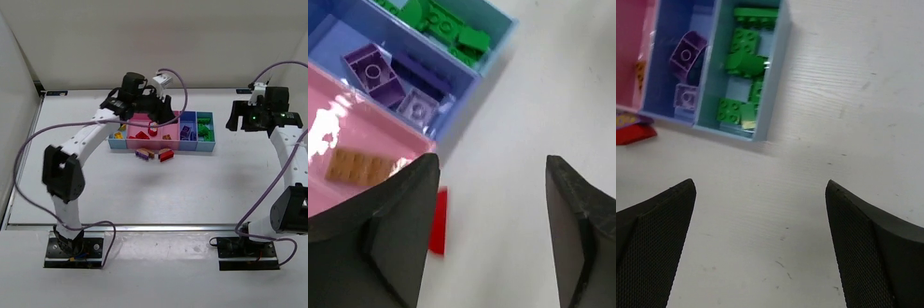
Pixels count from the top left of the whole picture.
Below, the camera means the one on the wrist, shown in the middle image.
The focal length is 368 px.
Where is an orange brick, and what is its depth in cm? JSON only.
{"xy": [361, 167], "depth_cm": 34.2}
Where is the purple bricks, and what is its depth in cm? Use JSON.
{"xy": [389, 76], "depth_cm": 34.6}
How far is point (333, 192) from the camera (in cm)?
32.6
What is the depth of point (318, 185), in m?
0.329
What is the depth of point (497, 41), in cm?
40.0
